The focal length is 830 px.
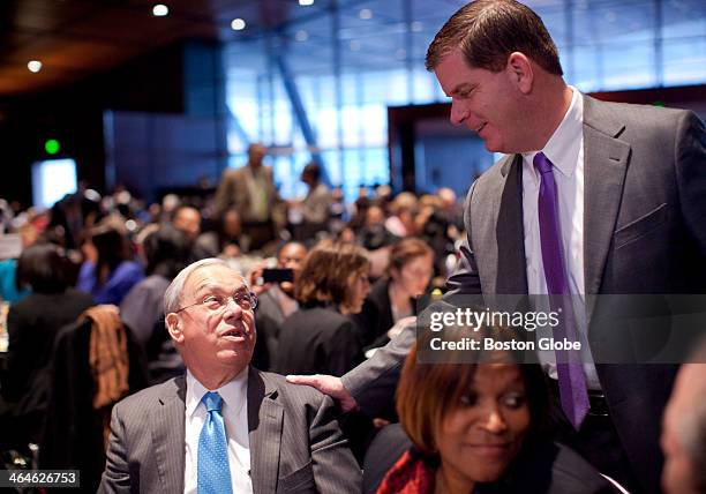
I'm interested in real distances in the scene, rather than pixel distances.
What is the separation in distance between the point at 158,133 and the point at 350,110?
4086 millimetres

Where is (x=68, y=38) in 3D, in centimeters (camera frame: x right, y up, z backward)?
(-136, 100, -398)

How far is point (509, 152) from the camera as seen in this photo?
174 cm

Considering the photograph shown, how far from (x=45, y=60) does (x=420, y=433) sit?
3253mm

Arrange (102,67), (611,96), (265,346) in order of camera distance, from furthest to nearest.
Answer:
(611,96), (102,67), (265,346)

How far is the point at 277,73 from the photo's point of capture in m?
14.2

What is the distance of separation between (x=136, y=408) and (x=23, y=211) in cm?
628

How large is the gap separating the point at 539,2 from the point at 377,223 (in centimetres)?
478

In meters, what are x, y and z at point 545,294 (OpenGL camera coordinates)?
(0.38, -0.09, -1.65)

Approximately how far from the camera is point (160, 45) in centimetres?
476

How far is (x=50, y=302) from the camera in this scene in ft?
14.5

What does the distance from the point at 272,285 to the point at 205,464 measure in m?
1.86

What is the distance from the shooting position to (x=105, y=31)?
13.5 feet

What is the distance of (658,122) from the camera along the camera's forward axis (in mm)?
1615

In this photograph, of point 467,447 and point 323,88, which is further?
point 323,88

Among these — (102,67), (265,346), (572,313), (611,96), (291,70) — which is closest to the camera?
(572,313)

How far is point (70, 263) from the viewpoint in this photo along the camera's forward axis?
17.0ft

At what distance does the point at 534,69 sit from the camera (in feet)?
5.47

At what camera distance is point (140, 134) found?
1598 centimetres

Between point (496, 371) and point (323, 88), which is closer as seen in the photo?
point (496, 371)

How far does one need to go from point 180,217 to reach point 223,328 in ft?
17.1

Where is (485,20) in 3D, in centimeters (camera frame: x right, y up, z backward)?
(26, 45, -165)

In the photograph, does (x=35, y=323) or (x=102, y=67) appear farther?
(x=102, y=67)
